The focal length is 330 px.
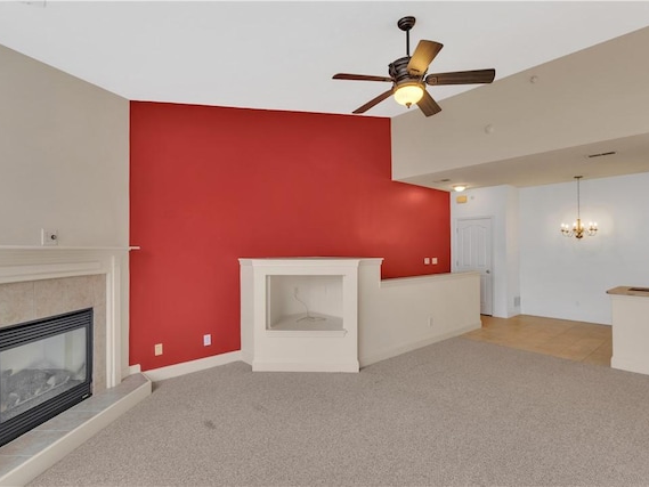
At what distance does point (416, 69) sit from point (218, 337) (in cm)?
351

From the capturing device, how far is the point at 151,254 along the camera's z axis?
366cm

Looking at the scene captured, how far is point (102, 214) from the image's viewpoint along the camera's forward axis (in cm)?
333

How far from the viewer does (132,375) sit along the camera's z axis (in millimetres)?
3487

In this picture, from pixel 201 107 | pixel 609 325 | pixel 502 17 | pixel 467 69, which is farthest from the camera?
pixel 609 325

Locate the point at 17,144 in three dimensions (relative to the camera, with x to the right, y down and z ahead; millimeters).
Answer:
(-2417, -782, 2691)

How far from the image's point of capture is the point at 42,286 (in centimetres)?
275

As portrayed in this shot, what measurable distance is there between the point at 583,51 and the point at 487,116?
102 centimetres

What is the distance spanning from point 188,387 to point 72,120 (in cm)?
277

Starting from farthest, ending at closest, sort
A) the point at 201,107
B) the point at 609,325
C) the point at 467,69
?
the point at 609,325 > the point at 201,107 > the point at 467,69

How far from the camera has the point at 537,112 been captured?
3.55 m

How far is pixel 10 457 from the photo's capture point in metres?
2.19

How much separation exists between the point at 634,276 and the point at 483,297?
2392 mm

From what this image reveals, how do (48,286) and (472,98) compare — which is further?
(472,98)

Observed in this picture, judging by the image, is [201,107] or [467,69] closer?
[467,69]

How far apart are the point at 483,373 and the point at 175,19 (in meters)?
4.46

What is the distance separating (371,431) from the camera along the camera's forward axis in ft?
8.40

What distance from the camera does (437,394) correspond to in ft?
10.5

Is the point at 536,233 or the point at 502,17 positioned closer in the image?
the point at 502,17

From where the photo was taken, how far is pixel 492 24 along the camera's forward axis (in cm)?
270

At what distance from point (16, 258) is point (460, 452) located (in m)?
3.48

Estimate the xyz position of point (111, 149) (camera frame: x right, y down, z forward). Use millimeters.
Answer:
(-2142, -940, 3404)

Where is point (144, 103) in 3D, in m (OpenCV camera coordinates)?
(-1.96, -1.53, 3.68)
